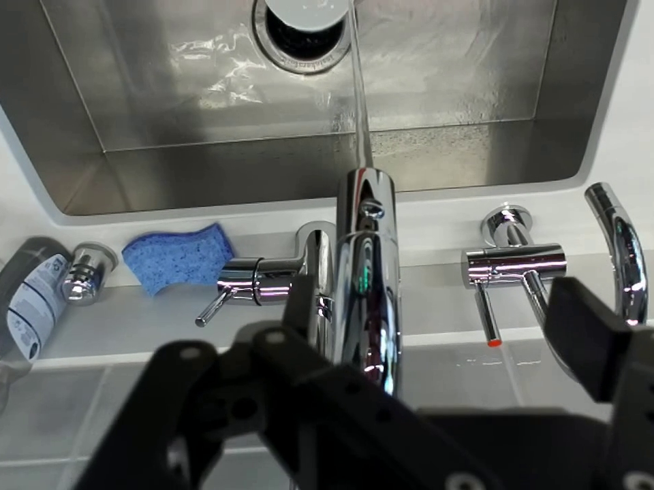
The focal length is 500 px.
Q1. From the camera, how far is the spot at [434, 49]?
A1. About 0.601 m from the camera.

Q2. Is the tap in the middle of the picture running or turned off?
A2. running

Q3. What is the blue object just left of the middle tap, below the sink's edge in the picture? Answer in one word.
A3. sponge

Q4. Is the spot at [444, 299] or is the spot at [591, 190] the farther one from the camera?
A4. The spot at [444, 299] is further.

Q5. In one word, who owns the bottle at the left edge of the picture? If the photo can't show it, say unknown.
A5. unknown

Q6. Estimate depth: the spout @ [368, 272].
A6. Estimated at 0.202 m.

